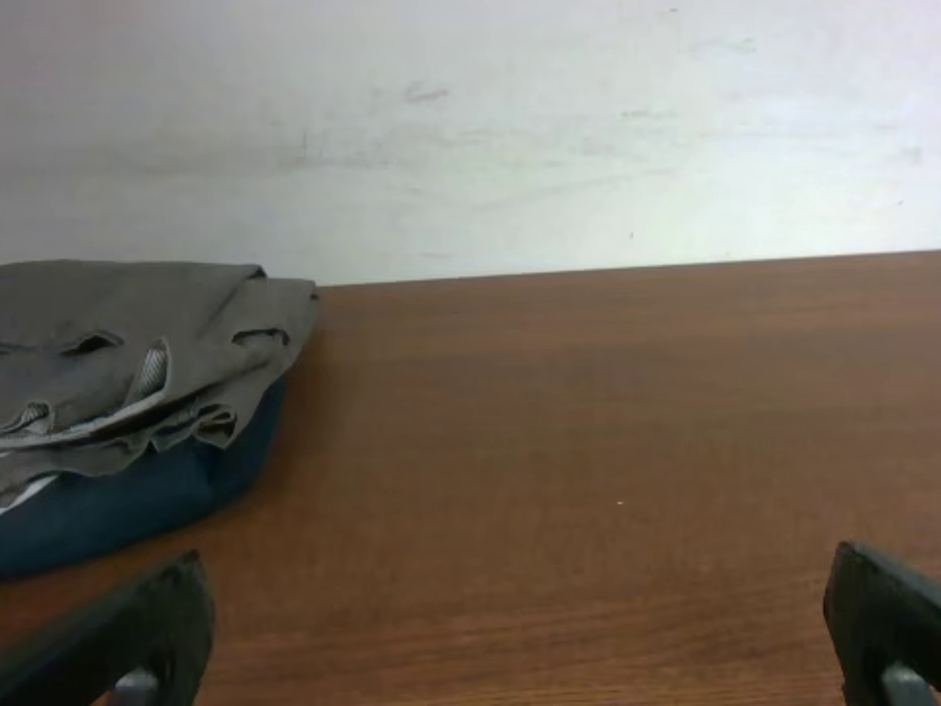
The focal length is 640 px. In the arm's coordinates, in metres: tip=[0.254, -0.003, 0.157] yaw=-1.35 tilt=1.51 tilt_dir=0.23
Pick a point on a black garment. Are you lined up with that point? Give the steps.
Black garment: pixel (87, 516)
Going straight down, the gripper lands: below the picture
Gap right in the picture ≈ -0.212 m
Gap up in the picture ≈ 0.155 m
Picture right, in the arm's axes = (cos(yaw), sin(yaw)) = (cos(-1.35), sin(-1.35)) = (0.219, -0.976)
Picture up, in the arm's axes = (-sin(yaw), cos(yaw)) = (0.976, 0.219)
Move = gap right · picture right + gap up · picture up = -0.212 · (0.219, -0.976) + 0.155 · (0.976, 0.219) = (0.105, 0.241) m
Target = tip + move = (0.254, -0.003) + (0.105, 0.241) = (0.359, 0.238) m
Distance to move = √(0.105² + 0.241²) = 0.263 m
Lined up (within 0.02 m)? 0.263 ≥ 0.02, so no
